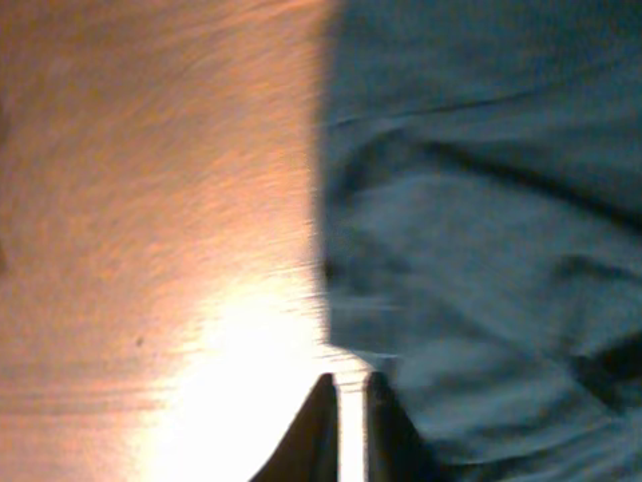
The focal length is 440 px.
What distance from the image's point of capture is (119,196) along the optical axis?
0.618 feet

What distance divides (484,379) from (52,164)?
0.662ft

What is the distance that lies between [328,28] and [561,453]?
18.9 cm

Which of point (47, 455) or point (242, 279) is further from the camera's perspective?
point (47, 455)

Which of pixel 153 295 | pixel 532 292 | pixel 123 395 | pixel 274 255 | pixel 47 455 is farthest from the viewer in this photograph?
pixel 47 455

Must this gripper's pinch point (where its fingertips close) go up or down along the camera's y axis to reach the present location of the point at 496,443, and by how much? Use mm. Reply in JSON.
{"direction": "down", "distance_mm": 54}

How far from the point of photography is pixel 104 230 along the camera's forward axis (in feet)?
0.647

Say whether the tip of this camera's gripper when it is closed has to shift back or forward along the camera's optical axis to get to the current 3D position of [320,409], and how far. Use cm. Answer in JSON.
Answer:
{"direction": "back", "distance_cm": 2.0}

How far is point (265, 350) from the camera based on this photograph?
19.8 centimetres

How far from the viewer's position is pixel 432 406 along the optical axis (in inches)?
7.27

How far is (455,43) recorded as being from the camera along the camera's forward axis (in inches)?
5.13

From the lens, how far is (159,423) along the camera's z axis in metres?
0.238

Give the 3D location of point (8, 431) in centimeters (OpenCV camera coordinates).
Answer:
(-19.0, 11.7, 27.9)

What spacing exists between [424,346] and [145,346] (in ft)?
0.443

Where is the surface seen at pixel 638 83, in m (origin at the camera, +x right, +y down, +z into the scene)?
(0.094, -0.046, 0.120)

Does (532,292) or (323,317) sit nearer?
(532,292)

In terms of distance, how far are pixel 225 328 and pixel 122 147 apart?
0.087 metres

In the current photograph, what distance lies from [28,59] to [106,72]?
0.034 meters

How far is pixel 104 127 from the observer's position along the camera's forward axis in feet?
0.583

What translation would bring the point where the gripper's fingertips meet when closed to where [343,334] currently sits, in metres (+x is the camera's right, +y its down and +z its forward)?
(0.003, 0.005, 0.089)

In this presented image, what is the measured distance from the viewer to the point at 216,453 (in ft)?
0.771

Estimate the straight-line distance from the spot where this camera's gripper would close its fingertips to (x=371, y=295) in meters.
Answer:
0.080

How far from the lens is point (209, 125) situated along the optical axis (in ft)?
0.540

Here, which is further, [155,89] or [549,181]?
[155,89]

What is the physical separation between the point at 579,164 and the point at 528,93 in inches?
1.11

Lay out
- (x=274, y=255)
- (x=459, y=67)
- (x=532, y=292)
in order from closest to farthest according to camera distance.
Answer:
(x=459, y=67)
(x=532, y=292)
(x=274, y=255)

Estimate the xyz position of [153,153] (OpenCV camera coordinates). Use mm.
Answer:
(-65, -34, 176)
